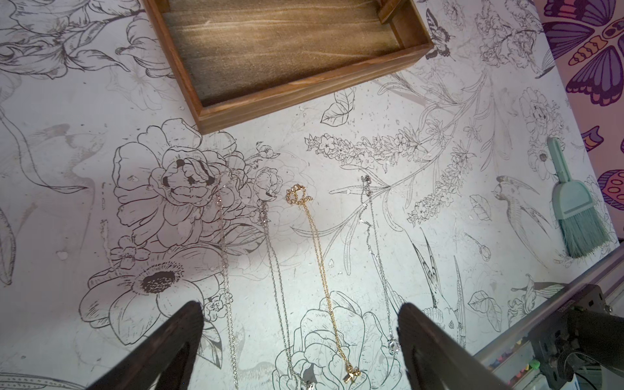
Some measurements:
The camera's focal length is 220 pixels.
How far left or right of the fingertips is the pendant at pixel (393, 348)? (Unit: millimeters) Count right as positive.
+98
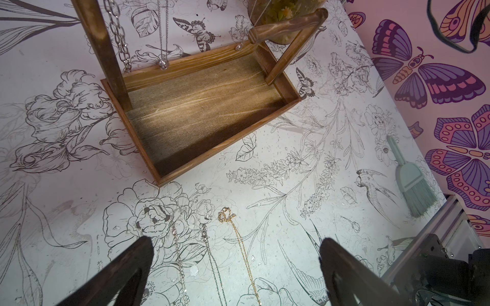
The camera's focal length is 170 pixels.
How far left or right of the fingertips is the pendant at pixel (164, 63)? (Unit: millimeters) Use signs: + is right.
-106
